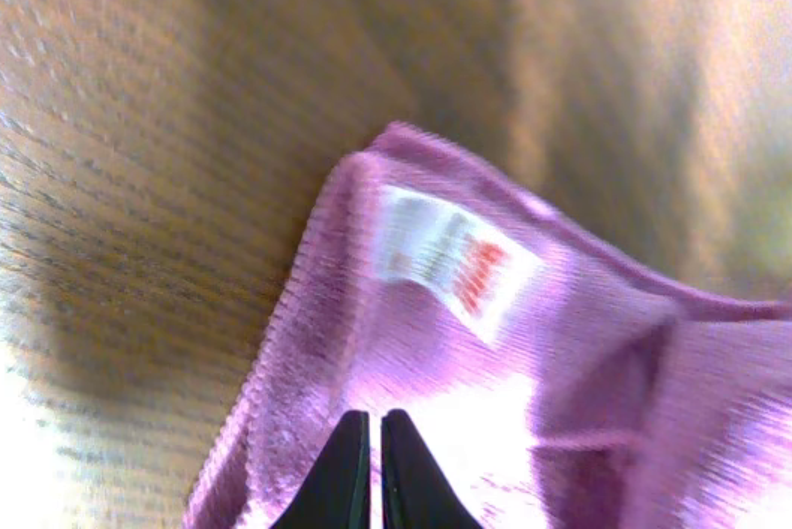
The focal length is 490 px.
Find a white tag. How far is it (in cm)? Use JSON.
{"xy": [445, 251], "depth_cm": 13.3}
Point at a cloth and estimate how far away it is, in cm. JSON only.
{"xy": [571, 414], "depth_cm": 17.1}
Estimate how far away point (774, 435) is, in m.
0.130
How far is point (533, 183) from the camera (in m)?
0.146
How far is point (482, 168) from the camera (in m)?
0.133
